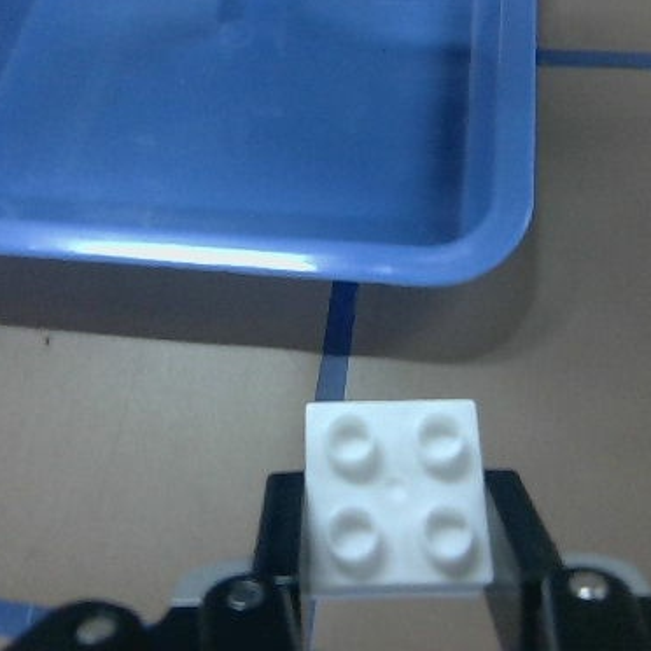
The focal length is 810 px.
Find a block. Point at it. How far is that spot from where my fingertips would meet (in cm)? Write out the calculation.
Where the fingertips would meet: at (392, 524), depth ≈ 16.0 cm
Block: at (396, 520), depth ≈ 14.1 cm
Ahead = object depth − fingertip depth = 14.1 − 16.0 = -1.9 cm
Right of the fingertips ≈ -0.1 cm
Down from the fingertips ≈ -0.8 cm
Distance = √(ahead² + right² + down²) = √((-1.9)² + (-0.1)² + (-0.8)²) = 2.1 cm
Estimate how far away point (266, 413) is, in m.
0.28
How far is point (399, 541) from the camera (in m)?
0.14
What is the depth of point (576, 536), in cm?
25.1
